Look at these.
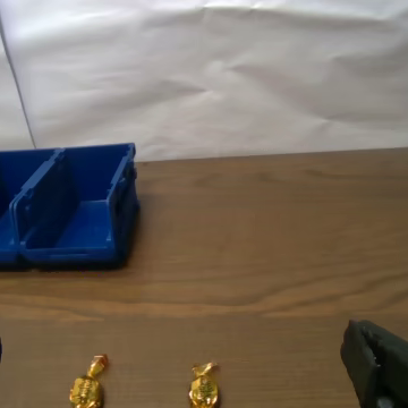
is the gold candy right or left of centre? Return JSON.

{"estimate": "left"}

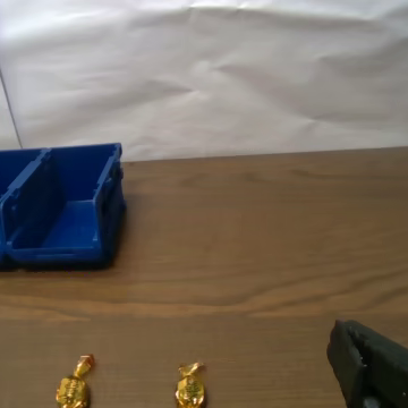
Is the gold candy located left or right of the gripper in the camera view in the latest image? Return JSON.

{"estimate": "left"}

